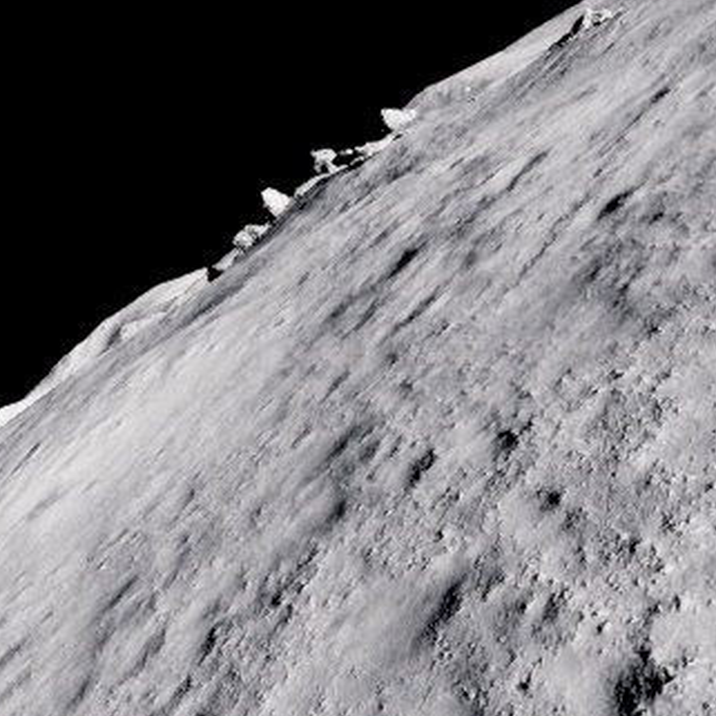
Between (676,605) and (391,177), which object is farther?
(391,177)

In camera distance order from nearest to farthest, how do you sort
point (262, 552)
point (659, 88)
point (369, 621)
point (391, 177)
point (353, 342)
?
point (369, 621), point (262, 552), point (353, 342), point (659, 88), point (391, 177)

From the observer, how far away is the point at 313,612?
7396 mm

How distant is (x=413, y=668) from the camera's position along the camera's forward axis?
6.02 meters

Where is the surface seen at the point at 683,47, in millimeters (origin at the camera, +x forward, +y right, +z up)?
(20689, 7603, 7294)

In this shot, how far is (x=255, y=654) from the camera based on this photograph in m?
7.27

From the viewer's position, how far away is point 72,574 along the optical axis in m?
11.6

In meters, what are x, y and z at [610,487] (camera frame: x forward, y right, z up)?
(6.83, 2.18, -1.21)

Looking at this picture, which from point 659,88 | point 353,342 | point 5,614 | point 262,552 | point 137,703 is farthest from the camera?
point 659,88

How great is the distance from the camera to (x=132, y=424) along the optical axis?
16561 mm

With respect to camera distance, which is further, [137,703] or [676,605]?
[137,703]

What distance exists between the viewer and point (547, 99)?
94.9 ft

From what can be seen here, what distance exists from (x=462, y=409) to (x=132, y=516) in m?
6.52

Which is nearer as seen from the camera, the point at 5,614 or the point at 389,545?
the point at 389,545

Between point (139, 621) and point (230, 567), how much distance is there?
1552mm

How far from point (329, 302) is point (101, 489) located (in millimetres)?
6931

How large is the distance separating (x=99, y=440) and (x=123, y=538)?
545 cm

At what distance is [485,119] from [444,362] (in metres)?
26.4

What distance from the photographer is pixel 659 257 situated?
33.7ft

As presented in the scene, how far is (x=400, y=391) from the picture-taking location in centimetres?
1102

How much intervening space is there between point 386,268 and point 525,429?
9331mm

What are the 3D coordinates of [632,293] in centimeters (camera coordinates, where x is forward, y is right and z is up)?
(982, 324, 69)

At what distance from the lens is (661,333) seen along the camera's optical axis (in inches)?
340
